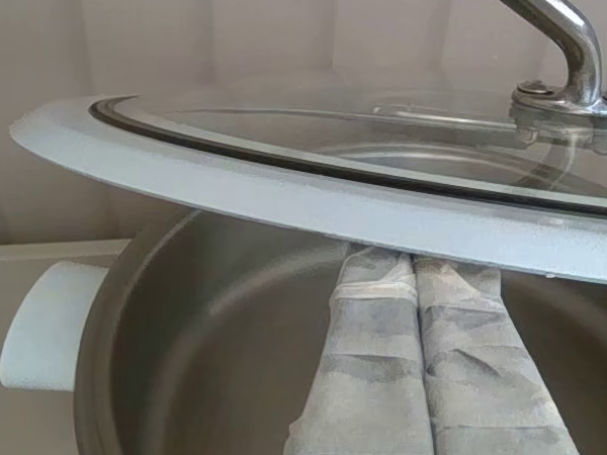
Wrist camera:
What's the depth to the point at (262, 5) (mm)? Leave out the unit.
427
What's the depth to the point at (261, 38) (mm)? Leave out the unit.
438
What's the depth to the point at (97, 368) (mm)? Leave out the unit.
274
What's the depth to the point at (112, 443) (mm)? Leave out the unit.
249
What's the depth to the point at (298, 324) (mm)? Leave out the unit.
407
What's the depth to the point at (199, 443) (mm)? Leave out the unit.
342
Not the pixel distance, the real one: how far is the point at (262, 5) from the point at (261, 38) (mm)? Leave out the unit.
21
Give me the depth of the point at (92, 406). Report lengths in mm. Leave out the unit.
260
